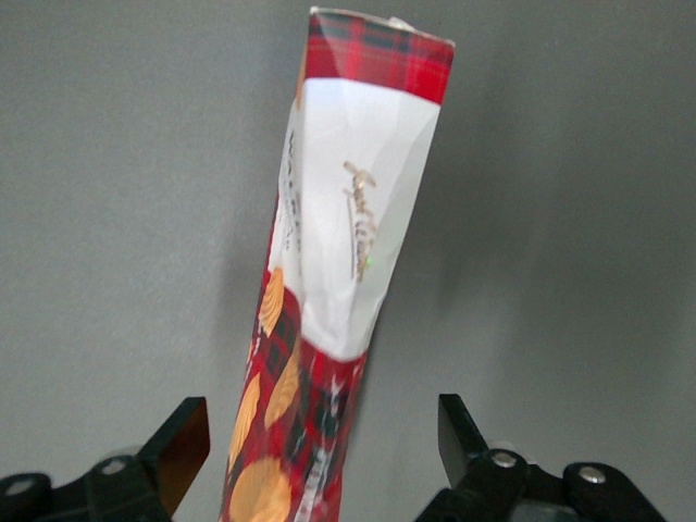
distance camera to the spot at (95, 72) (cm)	19.0
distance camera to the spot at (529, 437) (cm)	25.0
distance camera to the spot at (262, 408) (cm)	13.8
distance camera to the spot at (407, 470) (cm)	24.4
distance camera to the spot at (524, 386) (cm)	24.3
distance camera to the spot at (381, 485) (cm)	24.4
